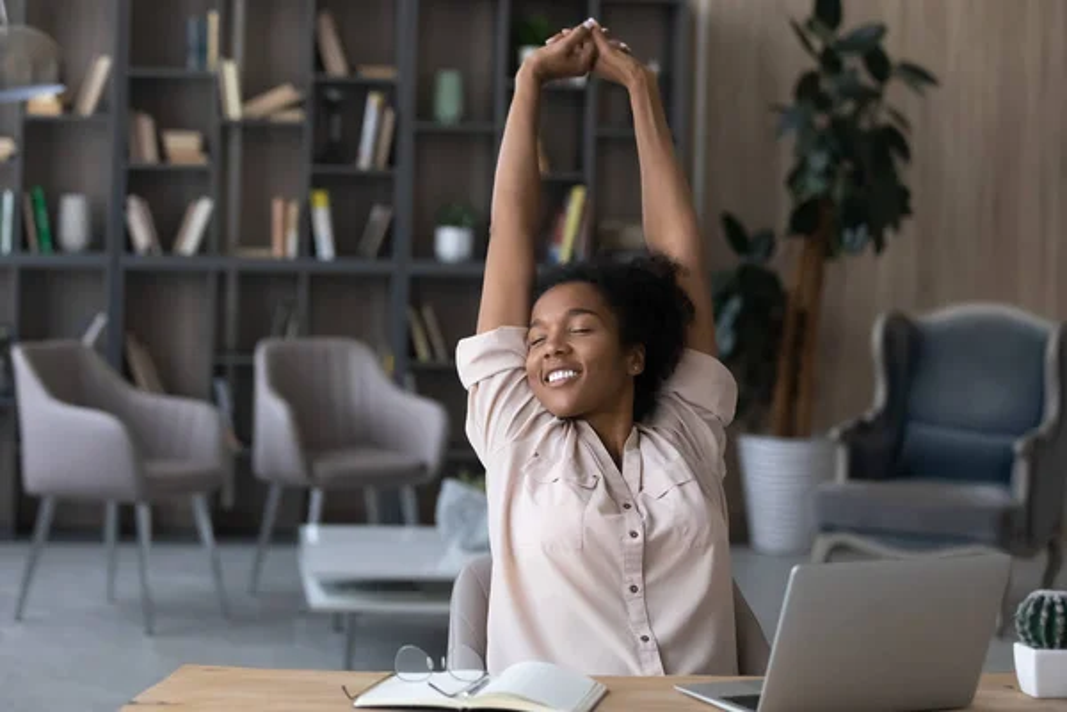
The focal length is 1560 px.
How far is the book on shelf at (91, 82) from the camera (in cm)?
663.7
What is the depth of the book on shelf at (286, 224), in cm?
671.5
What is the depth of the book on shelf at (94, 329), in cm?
667.6
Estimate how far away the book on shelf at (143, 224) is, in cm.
662.5
